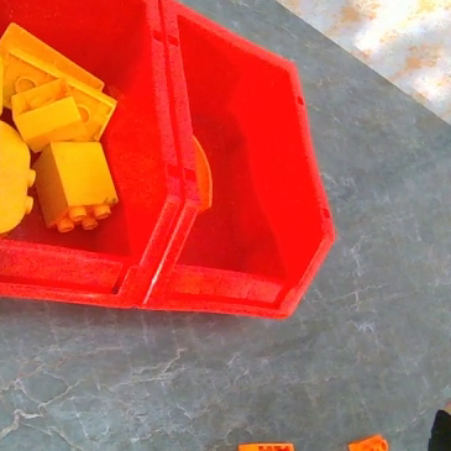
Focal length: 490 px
Looking at the picture, what's the actual width of the yellow brick at (x=74, y=185)? Use a full sentence.
Answer:
The yellow brick at (x=74, y=185) measures 42 millimetres across.
I'd like the distance from the camera to the yellow brick at (x=74, y=185). Use a full sentence.
Answer:
The camera's distance to the yellow brick at (x=74, y=185) comes out to 261 millimetres.
